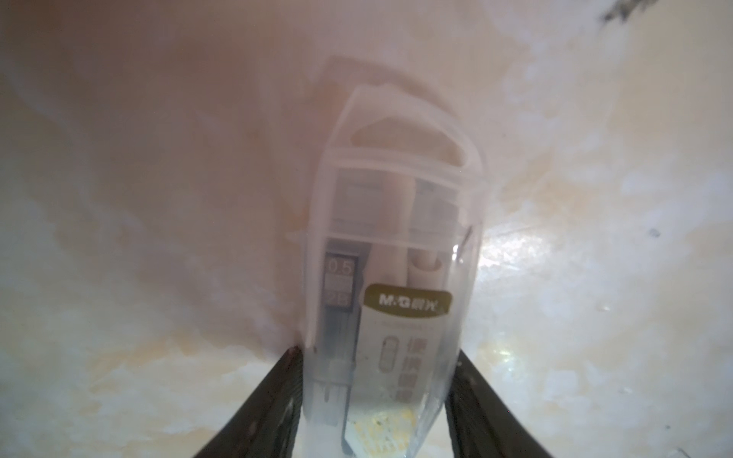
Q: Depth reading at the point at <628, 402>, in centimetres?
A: Around 10.5 centimeters
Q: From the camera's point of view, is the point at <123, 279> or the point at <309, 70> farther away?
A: The point at <123, 279>
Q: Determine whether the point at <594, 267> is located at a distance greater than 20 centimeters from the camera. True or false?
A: False
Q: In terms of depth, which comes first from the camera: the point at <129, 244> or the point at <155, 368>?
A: The point at <129, 244>
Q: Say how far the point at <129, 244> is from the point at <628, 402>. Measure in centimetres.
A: Around 19.3 centimeters
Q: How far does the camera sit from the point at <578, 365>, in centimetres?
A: Around 9.7 centimeters
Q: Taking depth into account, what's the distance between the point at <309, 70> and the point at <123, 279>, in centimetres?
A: Around 8.8 centimeters
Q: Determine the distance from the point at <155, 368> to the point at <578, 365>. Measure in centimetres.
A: Around 16.3 centimeters
